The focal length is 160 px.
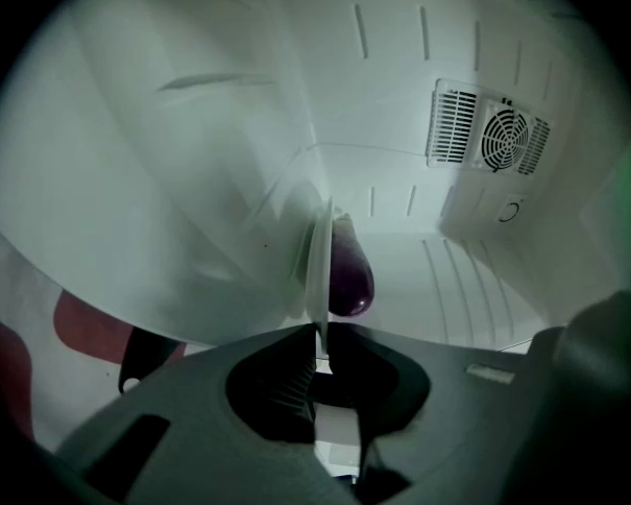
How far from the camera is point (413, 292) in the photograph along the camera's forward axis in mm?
203

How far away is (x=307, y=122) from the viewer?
145mm

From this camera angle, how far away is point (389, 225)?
26.3cm

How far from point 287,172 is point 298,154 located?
3.3cm

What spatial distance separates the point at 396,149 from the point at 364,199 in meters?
0.087

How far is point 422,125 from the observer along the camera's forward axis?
0.130 meters

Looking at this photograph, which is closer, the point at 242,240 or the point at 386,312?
the point at 242,240

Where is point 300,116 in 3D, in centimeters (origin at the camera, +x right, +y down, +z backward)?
(-1.5, -14.1, -13.2)

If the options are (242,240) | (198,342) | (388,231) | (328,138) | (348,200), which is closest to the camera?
(198,342)

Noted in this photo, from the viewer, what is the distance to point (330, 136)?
0.526ft

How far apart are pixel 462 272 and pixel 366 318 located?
6.85 inches

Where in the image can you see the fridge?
[189, 173]

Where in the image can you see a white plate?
(319, 258)

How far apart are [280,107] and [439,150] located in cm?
19.2

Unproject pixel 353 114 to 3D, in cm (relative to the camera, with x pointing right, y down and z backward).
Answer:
(4.1, -15.2, -13.7)

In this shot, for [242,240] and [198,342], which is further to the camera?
[242,240]

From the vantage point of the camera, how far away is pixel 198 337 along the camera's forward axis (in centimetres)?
5.5

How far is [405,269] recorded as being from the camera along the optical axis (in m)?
0.227

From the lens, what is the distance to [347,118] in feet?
0.463
